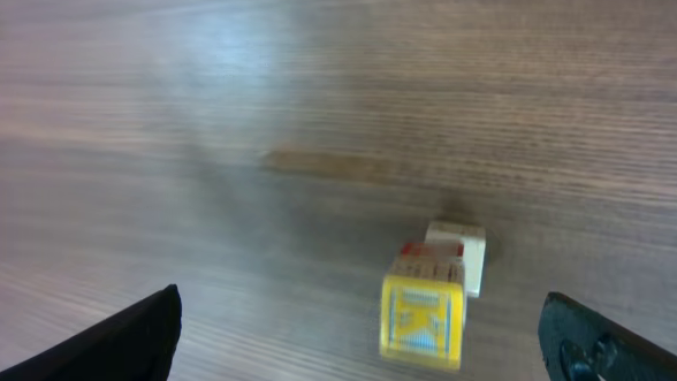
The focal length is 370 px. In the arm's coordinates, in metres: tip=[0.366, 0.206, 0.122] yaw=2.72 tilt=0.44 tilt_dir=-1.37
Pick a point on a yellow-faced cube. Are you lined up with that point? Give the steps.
Yellow-faced cube: pixel (424, 296)
Spot straight below the gripper: (420, 216)
Gap right in the image ~ 0.012 m
Gap up in the image ~ -0.013 m
Image right, in the arm's axes = (cos(yaw), sin(yaw)) = (cos(2.72), sin(2.72)) = (-0.912, 0.409)
Image up, in the arm's axes = (-sin(yaw), cos(yaw)) = (-0.409, -0.912)
Move = gap right * image right + gap up * image up = 0.012 * (-0.912, 0.409) + (-0.013) * (-0.409, -0.912) = (-0.006, 0.017) m
Goal = tip + move = (0.366, 0.206) + (-0.006, 0.017) = (0.360, 0.223) m
Distance to move = sqrt((-0.006)**2 + 0.017**2) = 0.018 m
Lined up (within 0.02 m)? 0.018 < 0.02, so yes
